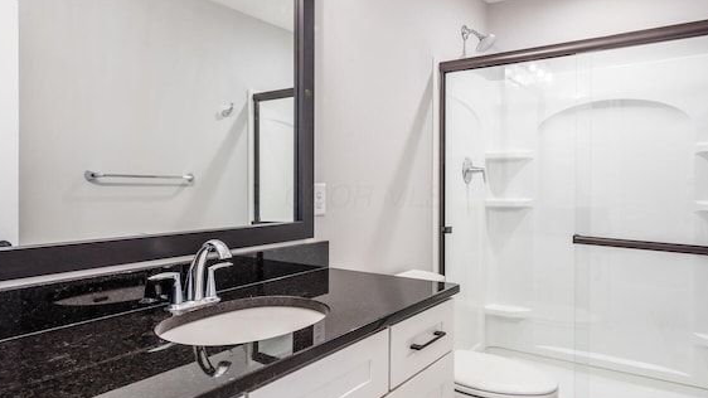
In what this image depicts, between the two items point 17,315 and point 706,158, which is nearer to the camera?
point 17,315

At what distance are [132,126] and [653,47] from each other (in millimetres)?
2194

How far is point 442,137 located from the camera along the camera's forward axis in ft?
8.29

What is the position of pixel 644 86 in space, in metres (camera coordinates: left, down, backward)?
(-1.44, -0.56, -2.30)

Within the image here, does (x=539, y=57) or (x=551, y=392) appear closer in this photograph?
(x=551, y=392)

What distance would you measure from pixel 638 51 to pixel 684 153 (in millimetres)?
529

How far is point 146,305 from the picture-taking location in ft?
3.79

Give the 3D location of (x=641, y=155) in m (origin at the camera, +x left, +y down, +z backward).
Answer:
(-1.41, -0.21, -2.28)

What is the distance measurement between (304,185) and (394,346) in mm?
719

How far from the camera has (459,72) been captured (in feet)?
8.18

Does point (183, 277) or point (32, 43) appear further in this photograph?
point (183, 277)

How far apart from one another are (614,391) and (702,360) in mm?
418

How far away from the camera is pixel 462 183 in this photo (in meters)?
2.58

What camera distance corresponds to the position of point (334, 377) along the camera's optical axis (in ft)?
3.09

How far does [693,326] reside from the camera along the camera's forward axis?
221 centimetres

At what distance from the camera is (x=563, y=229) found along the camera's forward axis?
2381 millimetres

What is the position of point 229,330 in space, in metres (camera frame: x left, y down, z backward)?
(0.30, 0.32, -1.15)

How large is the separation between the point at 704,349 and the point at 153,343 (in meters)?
2.43

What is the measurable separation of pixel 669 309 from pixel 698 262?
10.6 inches

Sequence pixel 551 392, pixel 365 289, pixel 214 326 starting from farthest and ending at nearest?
1. pixel 551 392
2. pixel 365 289
3. pixel 214 326

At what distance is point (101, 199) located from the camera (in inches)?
43.8

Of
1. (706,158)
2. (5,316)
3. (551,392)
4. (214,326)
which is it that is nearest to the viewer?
(5,316)

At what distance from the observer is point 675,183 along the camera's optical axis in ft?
7.23
